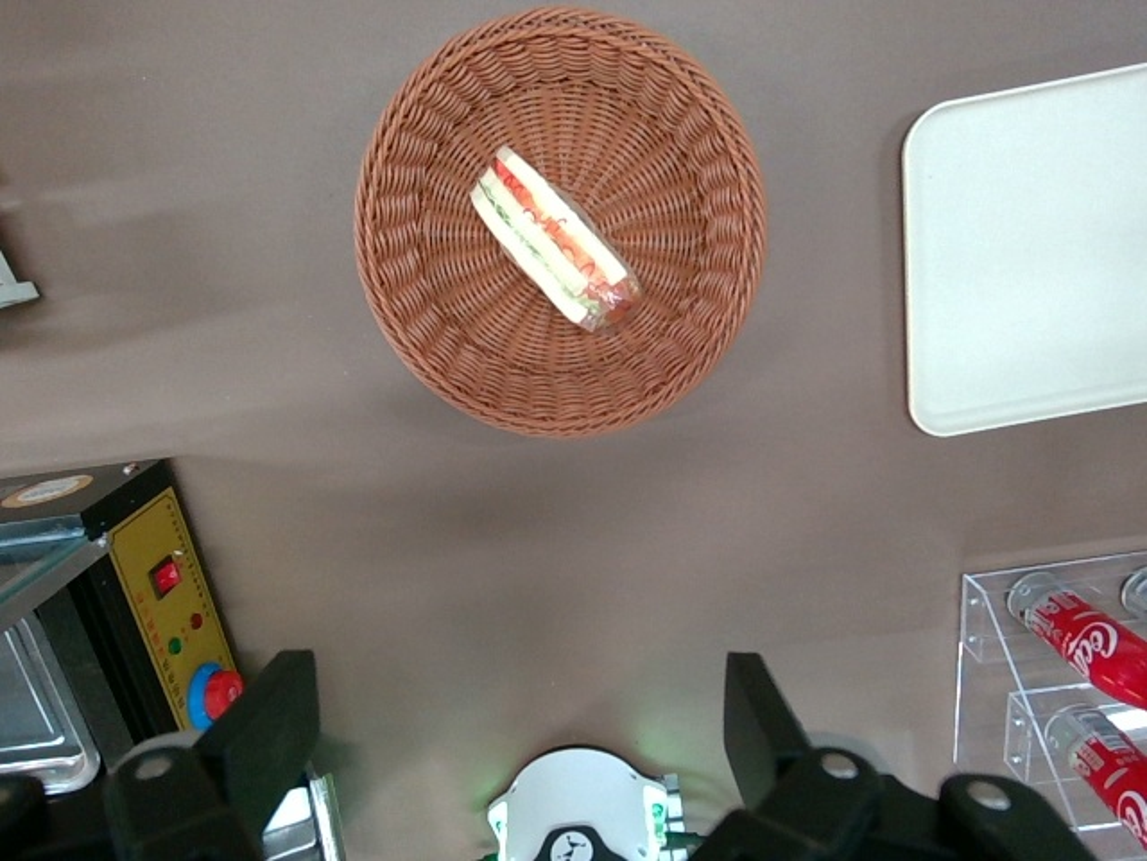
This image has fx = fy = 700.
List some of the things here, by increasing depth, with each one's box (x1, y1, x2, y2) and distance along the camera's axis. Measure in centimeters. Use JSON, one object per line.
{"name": "wrapped sandwich", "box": [471, 147, 642, 332], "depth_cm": 45.7}
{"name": "brown wicker basket", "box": [355, 7, 765, 438], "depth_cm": 50.7}
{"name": "white tray", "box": [903, 63, 1147, 436], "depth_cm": 54.2}
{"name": "red soda bottle", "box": [1007, 570, 1147, 709], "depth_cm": 54.9}
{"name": "red soda bottle", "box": [1045, 707, 1147, 848], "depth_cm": 56.8}
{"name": "clear acrylic rack", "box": [953, 551, 1147, 861], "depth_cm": 68.8}

